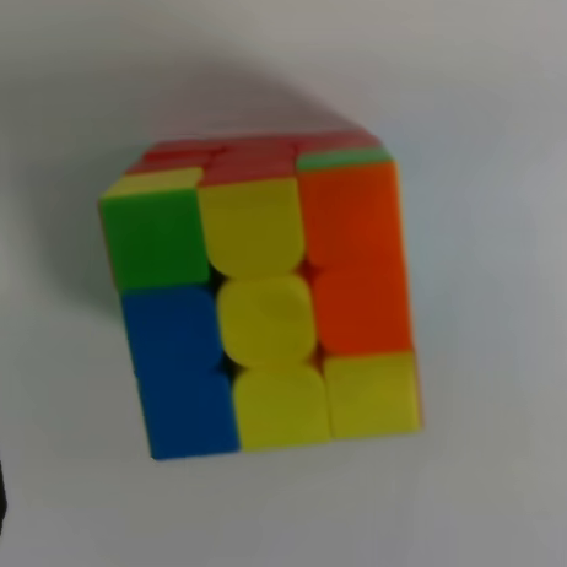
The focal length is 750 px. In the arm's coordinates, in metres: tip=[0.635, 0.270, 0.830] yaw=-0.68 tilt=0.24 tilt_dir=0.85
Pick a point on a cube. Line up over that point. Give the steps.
Cube: at (265, 311)
Where the gripper would land: (298, 393)
Gap right in the image ≈ -0.005 m
Gap up in the image ≈ 0.018 m
Image right, in the arm's axes = (cos(yaw), sin(yaw)) = (cos(-0.68), sin(-0.68)) = (0.778, -0.629)
Image up, in the arm's axes = (-sin(yaw), cos(yaw)) = (0.629, 0.778)
Move = gap right × image right + gap up × image up = -0.005 × (0.778, -0.629) + 0.018 × (0.629, 0.778) = (0.007, 0.017) m
Target = tip + move = (0.635, 0.270) + (0.007, 0.017) = (0.642, 0.287) m
Distance to move = √(0.007² + 0.017²) = 0.018 m
Already lined up (within 0.02 m)? 0.018 < 0.02, so yes
